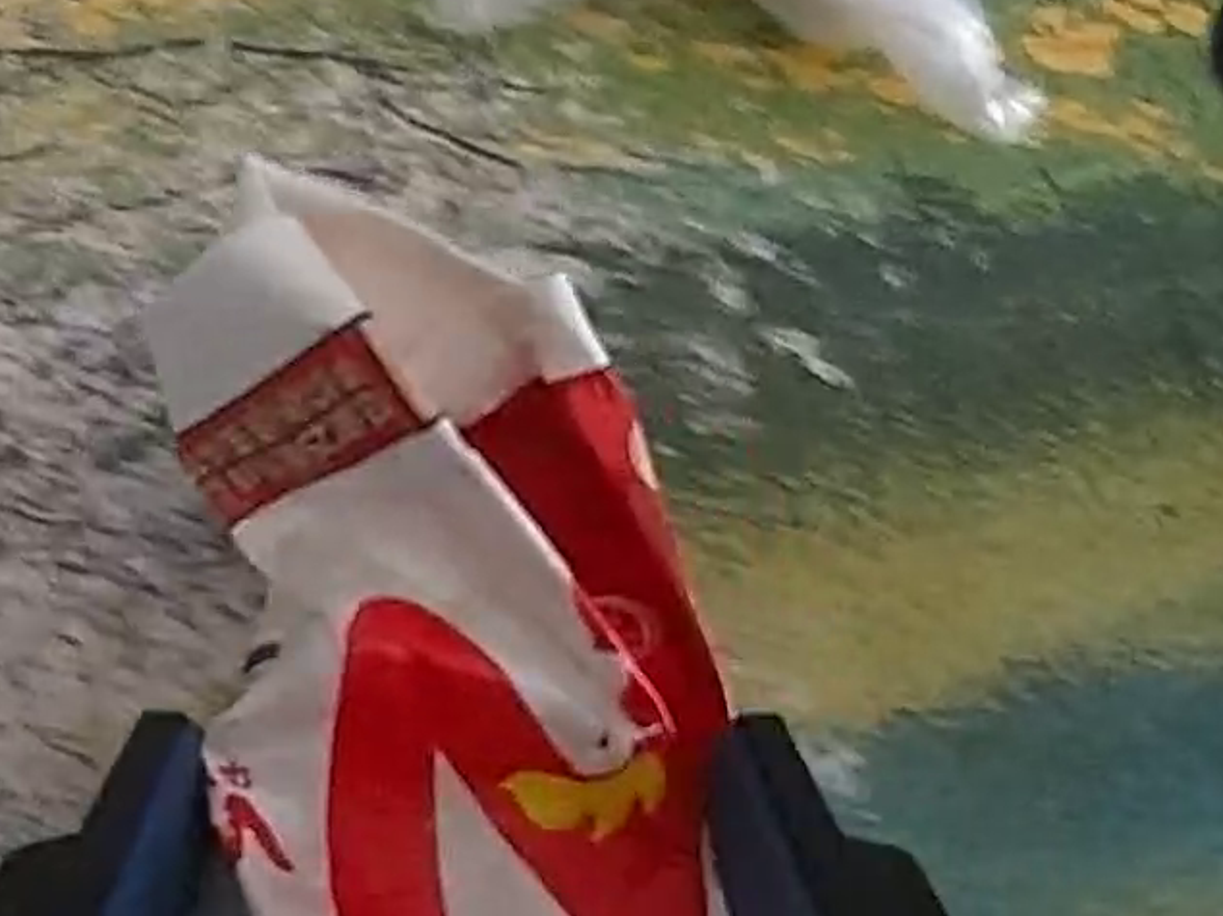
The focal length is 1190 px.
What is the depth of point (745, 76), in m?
0.202
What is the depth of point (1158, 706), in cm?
14.4
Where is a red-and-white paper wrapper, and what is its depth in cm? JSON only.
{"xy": [485, 710], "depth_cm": 11.1}
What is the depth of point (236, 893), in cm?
12.1
